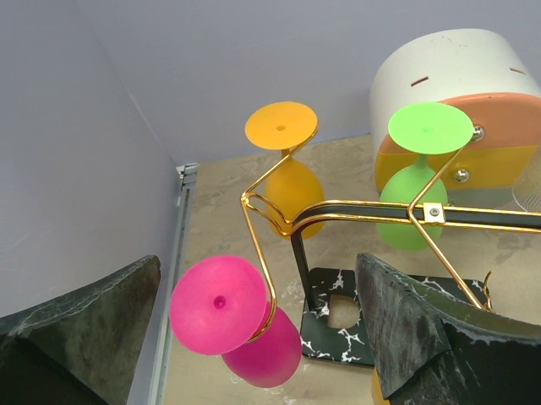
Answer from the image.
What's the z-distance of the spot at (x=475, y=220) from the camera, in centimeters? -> Roughly 25.9 cm.
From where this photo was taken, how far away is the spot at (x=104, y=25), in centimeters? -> Maybe 54.3 cm.
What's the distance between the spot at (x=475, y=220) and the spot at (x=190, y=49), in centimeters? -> I get 53.5 cm.
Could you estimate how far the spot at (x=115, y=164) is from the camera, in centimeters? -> The spot at (x=115, y=164) sits about 55.8 cm away.
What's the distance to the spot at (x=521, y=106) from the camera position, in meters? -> Looks like 0.375 m.
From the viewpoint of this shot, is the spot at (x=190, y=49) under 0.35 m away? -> no
